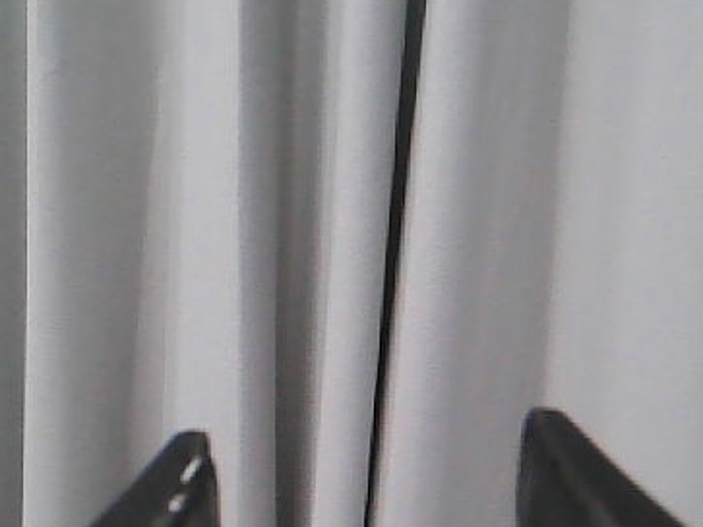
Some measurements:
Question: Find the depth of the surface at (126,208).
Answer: Roughly 68.7 centimetres.

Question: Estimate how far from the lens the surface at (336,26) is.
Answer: Roughly 64.3 centimetres.

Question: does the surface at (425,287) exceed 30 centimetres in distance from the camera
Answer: Yes.

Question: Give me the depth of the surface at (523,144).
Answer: Roughly 67.1 centimetres.

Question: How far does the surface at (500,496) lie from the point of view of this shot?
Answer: Roughly 69.0 centimetres.

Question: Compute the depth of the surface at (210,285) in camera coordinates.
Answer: Roughly 64.9 centimetres.

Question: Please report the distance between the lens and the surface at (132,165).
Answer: Roughly 68.7 centimetres.

